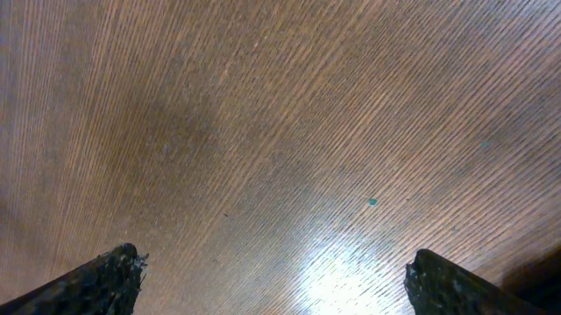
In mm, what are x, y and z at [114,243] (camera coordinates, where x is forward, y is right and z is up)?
(224, -130, -69)

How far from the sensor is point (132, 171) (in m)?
0.189

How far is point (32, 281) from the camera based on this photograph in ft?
0.926

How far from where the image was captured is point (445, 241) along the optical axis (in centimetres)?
14.9

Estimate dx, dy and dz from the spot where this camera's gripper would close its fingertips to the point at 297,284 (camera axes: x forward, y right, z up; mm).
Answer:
(94, 13, -51)

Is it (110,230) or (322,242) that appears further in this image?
(110,230)

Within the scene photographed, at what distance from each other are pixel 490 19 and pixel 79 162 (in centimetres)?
24.7

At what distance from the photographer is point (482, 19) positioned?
0.110m

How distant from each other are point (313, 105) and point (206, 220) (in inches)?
4.15

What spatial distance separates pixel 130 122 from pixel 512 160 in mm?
203

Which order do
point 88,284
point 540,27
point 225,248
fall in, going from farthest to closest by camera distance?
point 225,248
point 540,27
point 88,284

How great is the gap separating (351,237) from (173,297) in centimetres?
16.0

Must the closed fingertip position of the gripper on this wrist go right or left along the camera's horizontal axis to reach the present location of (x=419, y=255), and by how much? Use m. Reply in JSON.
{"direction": "right", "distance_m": 0.046}

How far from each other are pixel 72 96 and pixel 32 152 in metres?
0.069

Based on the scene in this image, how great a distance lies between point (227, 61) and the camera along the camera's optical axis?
144mm

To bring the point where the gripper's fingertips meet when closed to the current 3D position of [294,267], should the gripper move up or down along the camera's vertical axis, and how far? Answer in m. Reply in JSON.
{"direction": "down", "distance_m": 0.037}

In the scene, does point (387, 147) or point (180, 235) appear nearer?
point (387, 147)

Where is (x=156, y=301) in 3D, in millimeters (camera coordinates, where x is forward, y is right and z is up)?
(239, -103, -123)

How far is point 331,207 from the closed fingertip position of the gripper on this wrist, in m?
0.072

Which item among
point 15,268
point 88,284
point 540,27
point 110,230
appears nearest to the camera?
point 88,284

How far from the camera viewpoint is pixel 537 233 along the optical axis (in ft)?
0.442

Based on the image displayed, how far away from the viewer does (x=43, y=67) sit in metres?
0.175

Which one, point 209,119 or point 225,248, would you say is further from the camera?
point 225,248

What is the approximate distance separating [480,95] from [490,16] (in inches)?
1.21

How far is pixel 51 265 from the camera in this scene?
0.262 m

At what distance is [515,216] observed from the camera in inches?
5.29

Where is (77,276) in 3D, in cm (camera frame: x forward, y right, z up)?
(6.9, -4.9, -2.9)
